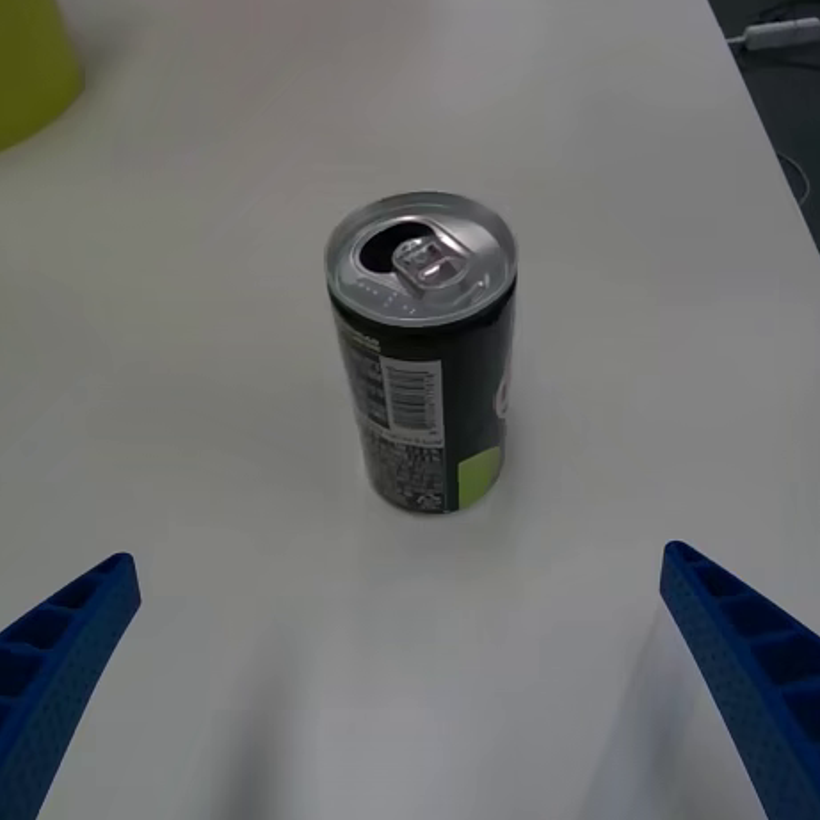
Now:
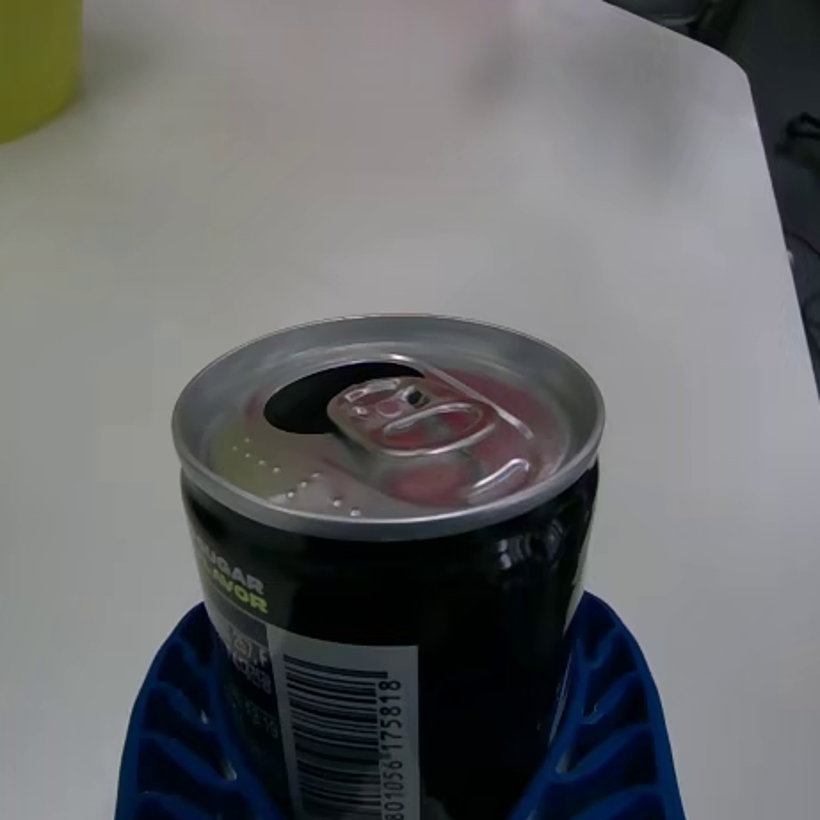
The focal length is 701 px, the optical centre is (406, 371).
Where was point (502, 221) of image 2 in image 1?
[424, 38]
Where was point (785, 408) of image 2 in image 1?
[698, 75]
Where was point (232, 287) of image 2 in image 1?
[230, 149]
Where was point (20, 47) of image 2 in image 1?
[29, 46]
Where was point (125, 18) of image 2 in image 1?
[96, 20]
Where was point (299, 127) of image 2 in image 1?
[247, 37]
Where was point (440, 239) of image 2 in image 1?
[376, 67]
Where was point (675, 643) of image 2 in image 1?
[616, 242]
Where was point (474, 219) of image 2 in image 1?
[401, 45]
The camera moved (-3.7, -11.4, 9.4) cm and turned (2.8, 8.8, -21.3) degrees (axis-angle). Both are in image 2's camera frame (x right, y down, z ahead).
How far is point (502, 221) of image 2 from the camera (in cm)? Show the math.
In image 1: (424, 38)
Lens distortion: small
Corrected for the turn = (424, 38) rotated by (-2.8, -8.8, 21.3) degrees = (430, 89)
Parallax in y = 89 − 221 = -132 px
Pixels from centre = 89 − 371 = -282 px
Depth = (focal length × move down − pixels from centre × move ahead) ÷ parallax = (701 × (-11.4) − (-282) × 9.4) ÷ (-132) = (-7991.4 − (-2650.8)) ÷ (-132) = -5340.6 ÷ (-132) = 40.5 cm
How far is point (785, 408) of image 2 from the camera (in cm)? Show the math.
In image 1: (698, 75)
Lens distortion: small
Corrected for the turn = (698, 75) rotated by (-2.8, -8.8, 21.3) degrees = (651, 227)
Parallax in y = 227 − 408 = -181 px
Pixels from centre = 227 − 371 = -144 px
Depth = (focal length × move down − pixels from centre × move ahead) ÷ parallax = (701 × (-11.4) − (-144) × 9.4) ÷ (-181) = (-7991.4 − (-1353.6)) ÷ (-181) = -6637.8 ÷ (-181) = 36.7 cm
